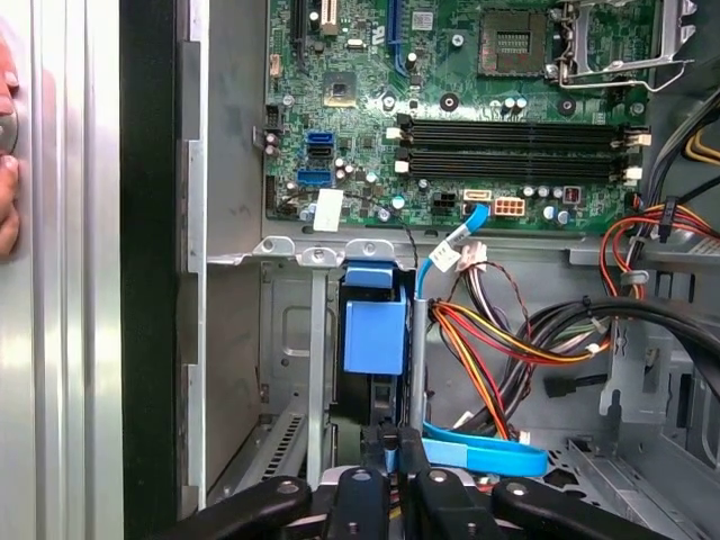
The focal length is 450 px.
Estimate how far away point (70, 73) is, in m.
0.318
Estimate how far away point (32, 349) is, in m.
0.336
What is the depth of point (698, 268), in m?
0.230
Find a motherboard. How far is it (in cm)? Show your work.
Location: (431, 109)
Edges: (265, 108), (645, 117)
Size in the image = sqrt((645 - 265)**2 + (117 - 108)**2) = 380 px
True size ~ 24.4 cm
Distance = focal length * true size / size in the image = 450 * 24.4 / 380 = 28.9 cm
